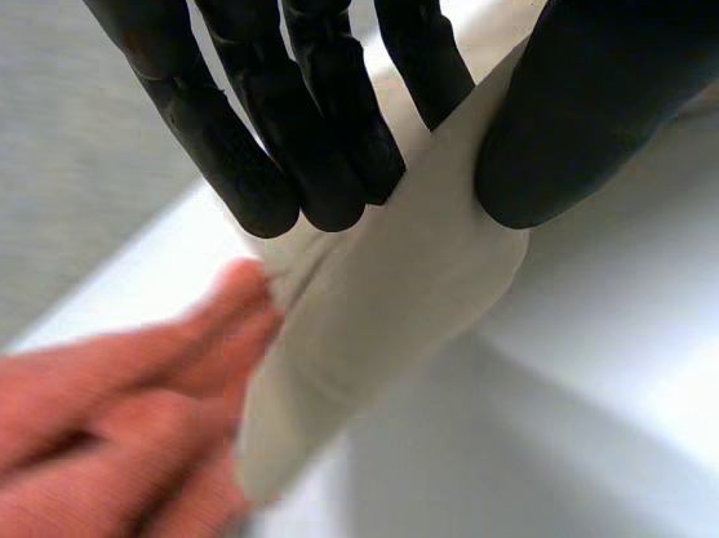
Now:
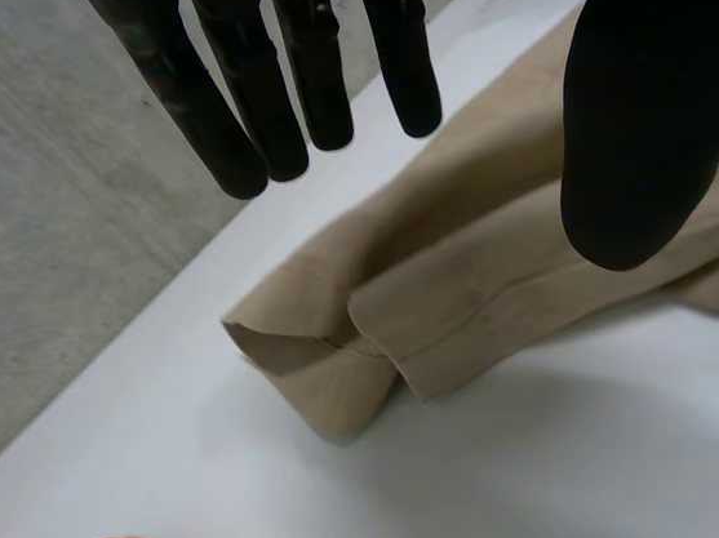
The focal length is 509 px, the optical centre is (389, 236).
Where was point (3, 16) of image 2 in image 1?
out of view
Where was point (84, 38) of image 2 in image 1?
out of view
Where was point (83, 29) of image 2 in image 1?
out of view
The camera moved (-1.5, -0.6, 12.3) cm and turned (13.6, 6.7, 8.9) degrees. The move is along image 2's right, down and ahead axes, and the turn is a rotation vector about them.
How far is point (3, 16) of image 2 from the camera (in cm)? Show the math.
Match in image 1: out of view, so can't triangulate
Depth ≈ 44.4 cm
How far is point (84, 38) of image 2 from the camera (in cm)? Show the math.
Match in image 1: out of view, so can't triangulate
Depth ≈ 48.9 cm
